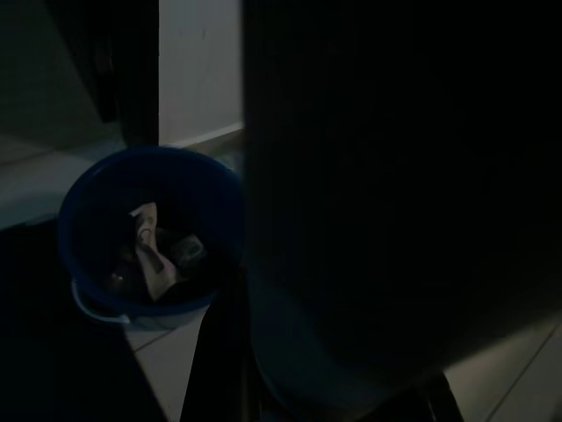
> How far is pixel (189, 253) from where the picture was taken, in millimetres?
Approx. 772 millimetres.
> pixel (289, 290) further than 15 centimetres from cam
No.
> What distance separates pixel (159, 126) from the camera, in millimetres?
Approx. 759 millimetres.
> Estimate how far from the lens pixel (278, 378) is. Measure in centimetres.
Approx. 7.1 centimetres.
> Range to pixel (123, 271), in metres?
Approx. 0.676 metres.
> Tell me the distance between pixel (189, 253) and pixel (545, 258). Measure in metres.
Approx. 0.745 metres.
